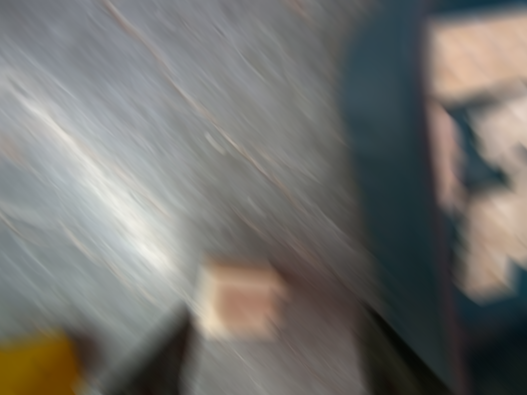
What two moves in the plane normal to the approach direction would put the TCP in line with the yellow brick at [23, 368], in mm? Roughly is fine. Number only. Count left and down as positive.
[110, 21]
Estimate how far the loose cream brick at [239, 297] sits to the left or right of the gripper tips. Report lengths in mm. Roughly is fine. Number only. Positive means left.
16
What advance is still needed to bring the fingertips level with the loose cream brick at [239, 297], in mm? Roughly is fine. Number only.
21
